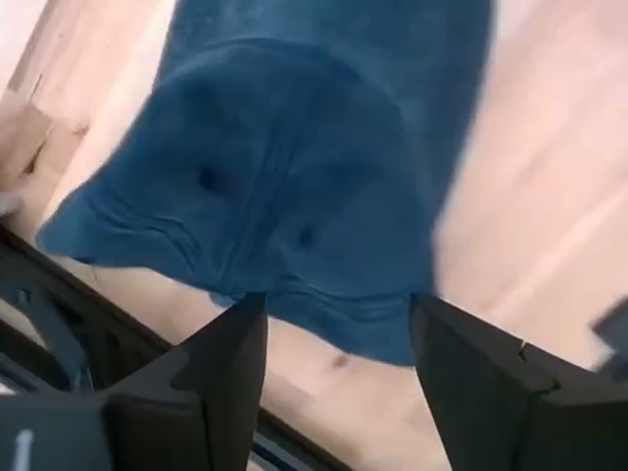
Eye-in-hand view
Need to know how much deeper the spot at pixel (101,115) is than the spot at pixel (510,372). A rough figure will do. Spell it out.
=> one hundred fifty-nine millimetres
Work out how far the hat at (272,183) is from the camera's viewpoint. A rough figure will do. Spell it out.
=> one hundred ninety-seven millimetres
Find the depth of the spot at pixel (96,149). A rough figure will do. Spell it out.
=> two hundred twenty-nine millimetres
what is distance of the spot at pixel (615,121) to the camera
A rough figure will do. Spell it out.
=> two hundred thirteen millimetres
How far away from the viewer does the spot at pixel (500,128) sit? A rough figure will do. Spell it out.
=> two hundred sixteen millimetres
